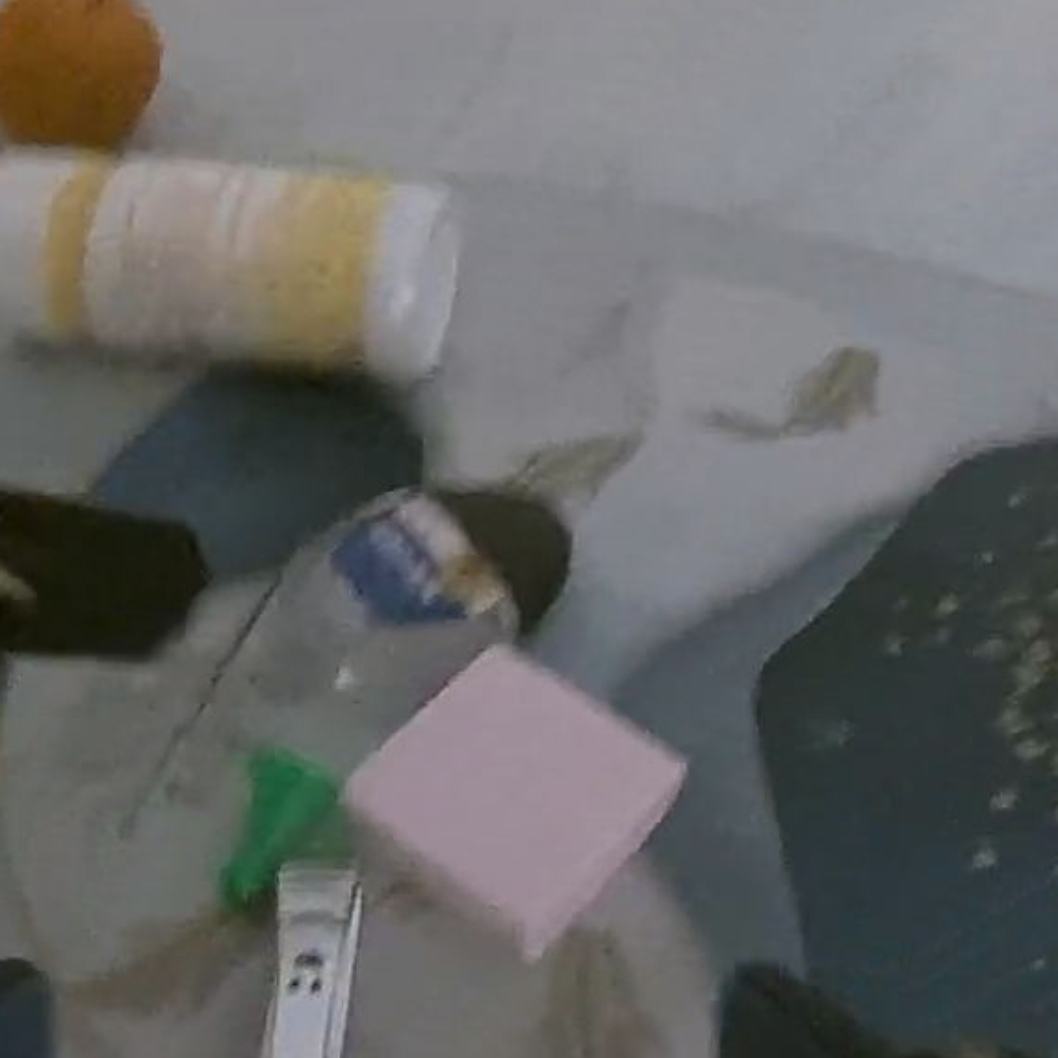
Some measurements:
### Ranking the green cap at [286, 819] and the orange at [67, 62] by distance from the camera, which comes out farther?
That would be the orange.

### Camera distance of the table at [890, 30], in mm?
I'd estimate 414 mm.

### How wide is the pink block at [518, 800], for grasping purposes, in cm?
Probably around 4.3 cm.

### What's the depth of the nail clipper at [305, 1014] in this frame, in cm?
20.8 cm, roughly.

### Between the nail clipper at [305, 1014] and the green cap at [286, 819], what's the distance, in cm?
About 3.3 cm.

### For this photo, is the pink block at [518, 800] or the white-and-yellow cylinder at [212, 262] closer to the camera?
The pink block is closer to the camera.

